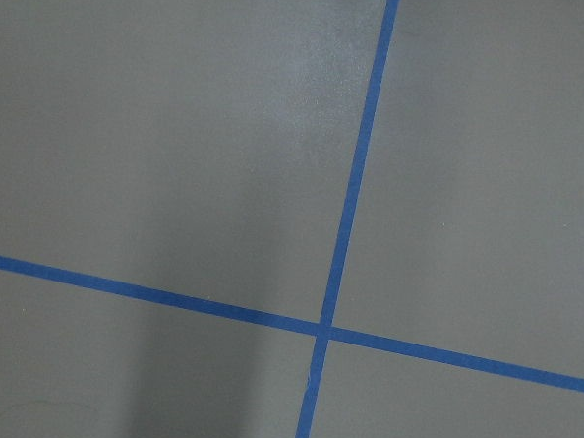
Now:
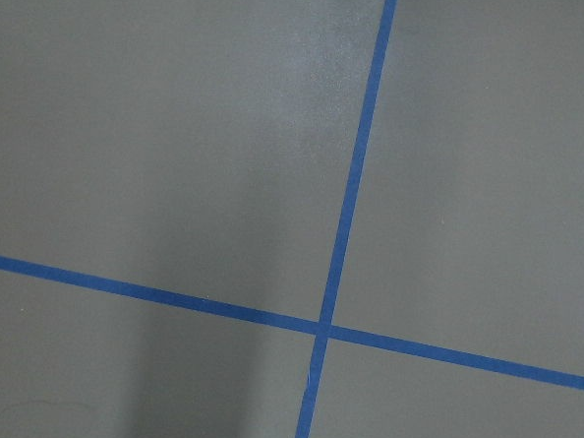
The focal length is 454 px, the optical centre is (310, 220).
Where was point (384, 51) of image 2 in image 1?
[386, 53]
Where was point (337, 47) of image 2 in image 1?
[339, 49]
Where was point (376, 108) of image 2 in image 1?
[377, 110]
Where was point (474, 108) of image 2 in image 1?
[475, 111]
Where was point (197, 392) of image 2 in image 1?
[197, 392]
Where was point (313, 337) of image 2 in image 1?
[313, 338]
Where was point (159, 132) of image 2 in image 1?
[161, 133]
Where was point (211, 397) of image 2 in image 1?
[212, 397]
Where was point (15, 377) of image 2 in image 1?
[15, 377]
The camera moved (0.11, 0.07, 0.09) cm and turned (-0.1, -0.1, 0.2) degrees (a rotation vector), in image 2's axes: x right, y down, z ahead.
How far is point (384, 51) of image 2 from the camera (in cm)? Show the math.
Same point in image 1: (386, 53)
Lens distortion: small
With the camera's turn undone = (386, 53) rotated by (0.1, 0.1, -0.2) degrees = (386, 52)
Parallax in x = 386 − 384 = 2 px, too small to triangulate
Depth ≈ 38.8 cm
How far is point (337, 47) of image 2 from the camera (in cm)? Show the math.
Same point in image 1: (339, 49)
Lens distortion: small
With the camera's turn undone = (339, 49) rotated by (0.1, 0.1, -0.2) degrees = (339, 48)
Parallax in x = 339 − 337 = 2 px, too small to triangulate
Depth ≈ 38.6 cm
